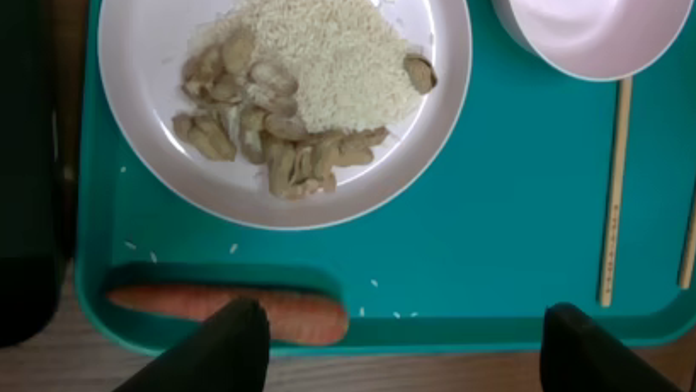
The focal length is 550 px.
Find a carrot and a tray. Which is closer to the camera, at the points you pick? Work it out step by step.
Carrot: pixel (308, 317), depth ≈ 30.4 cm
Tray: pixel (451, 265), depth ≈ 34.7 cm
Comparison: 30.4 < 34.7
Answer: carrot
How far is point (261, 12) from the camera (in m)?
0.28
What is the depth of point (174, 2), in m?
0.27
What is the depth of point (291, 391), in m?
0.33
